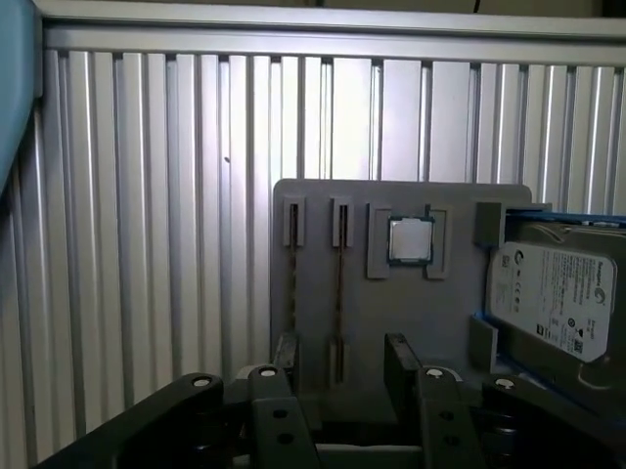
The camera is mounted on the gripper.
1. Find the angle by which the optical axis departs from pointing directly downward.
5°
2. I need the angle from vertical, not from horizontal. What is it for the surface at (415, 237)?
88°
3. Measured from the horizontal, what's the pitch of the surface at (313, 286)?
1°
